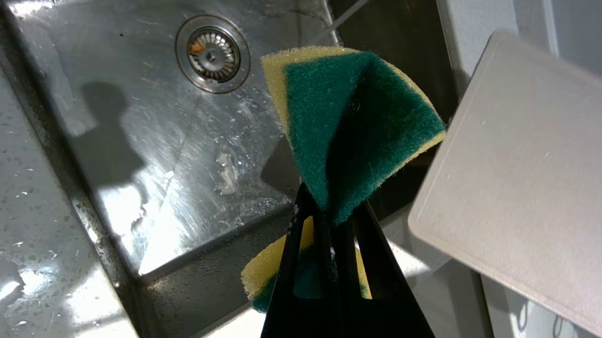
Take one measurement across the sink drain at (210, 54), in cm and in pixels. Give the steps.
True span ~ 11.3 cm
Opposite edges: (176, 54), (249, 54)
Apparent span = 249 - 176 = 73 px
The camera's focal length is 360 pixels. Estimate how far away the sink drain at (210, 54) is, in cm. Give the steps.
Depth = focal length * true span / apparent span = 360 * 11.3 / 73 = 55.7 cm
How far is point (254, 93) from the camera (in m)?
0.579
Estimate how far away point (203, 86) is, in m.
0.540
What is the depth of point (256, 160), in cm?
58.0
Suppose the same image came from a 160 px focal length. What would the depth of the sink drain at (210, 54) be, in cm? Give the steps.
Depth = focal length * true span / apparent span = 160 * 11.3 / 73 = 24.8 cm
